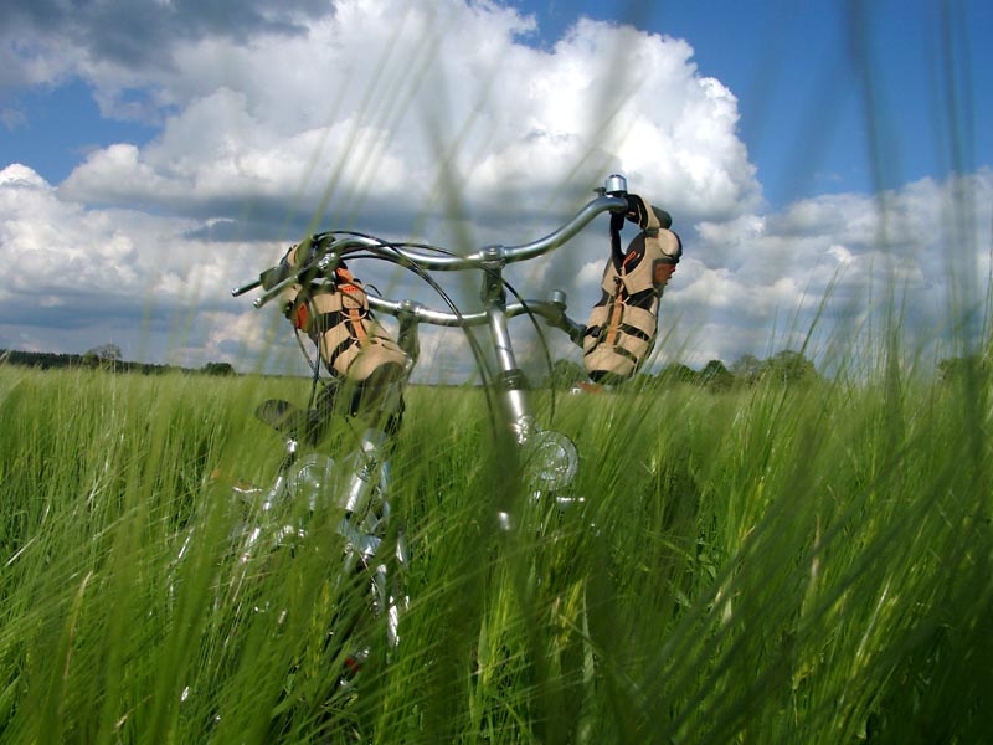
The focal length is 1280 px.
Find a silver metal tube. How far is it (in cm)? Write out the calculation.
Pixel: (487, 253)
Opposite edges: (343, 253), (626, 209)
Size in pixels = √((626 - 343)² + (253 - 209)²) = 286 px
Real size ≈ 47.0 cm
Depth = focal length · real size / size in pixels = 1280 · 47.0 / 286 = 210.3 cm
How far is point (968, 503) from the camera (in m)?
2.14
